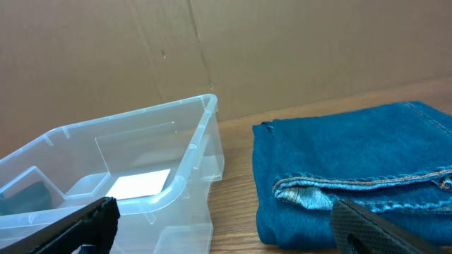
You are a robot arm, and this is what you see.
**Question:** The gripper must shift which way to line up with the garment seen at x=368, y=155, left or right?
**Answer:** Right

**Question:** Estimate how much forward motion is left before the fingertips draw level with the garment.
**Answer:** 187 mm

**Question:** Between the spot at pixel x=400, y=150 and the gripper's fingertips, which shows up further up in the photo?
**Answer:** The spot at pixel x=400, y=150

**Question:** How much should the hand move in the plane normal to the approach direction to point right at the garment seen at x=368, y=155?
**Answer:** Right by 189 mm; down by 89 mm

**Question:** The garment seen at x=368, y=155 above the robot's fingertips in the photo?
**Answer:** Yes

